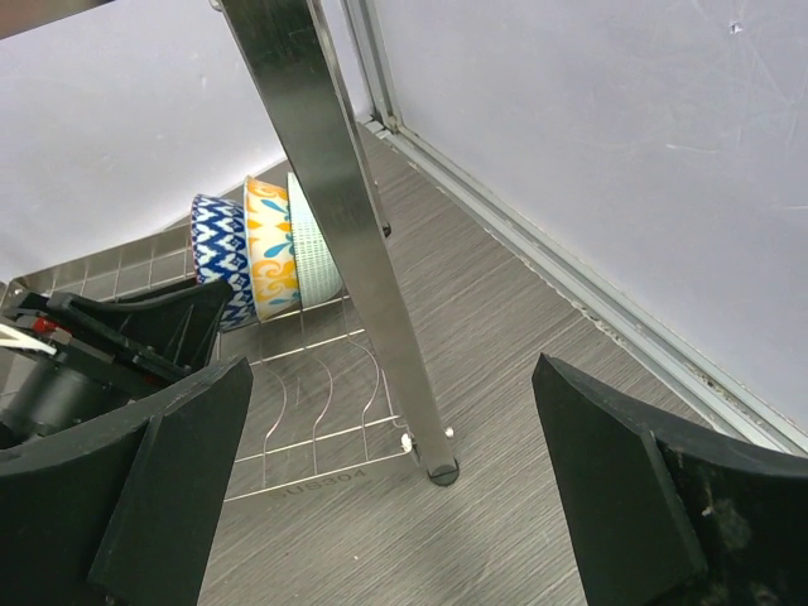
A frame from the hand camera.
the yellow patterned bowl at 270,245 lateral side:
left
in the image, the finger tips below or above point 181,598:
above
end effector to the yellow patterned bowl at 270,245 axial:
188 mm
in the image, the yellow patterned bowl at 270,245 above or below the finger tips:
above
